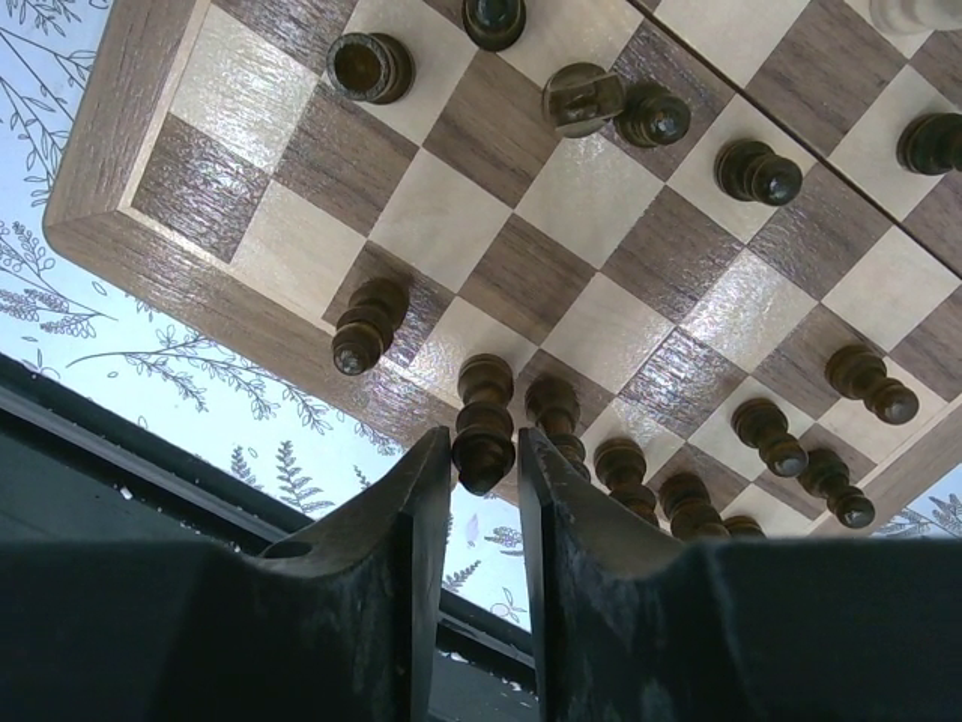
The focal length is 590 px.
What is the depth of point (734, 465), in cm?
20.3
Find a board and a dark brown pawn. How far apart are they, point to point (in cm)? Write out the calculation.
Board: pixel (592, 259), depth ≈ 17.2 cm
Dark brown pawn: pixel (857, 372), depth ≈ 17.5 cm
Difference across the image ≈ 8.7 cm
Depth difference = 17.5 - 17.2 = 0.3 cm
Straight-line distance = √(difference across the image² + depth difference²) = √(8.7² + 0.3²) = 8.7 cm
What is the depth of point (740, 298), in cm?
17.6
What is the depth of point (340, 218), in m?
0.168
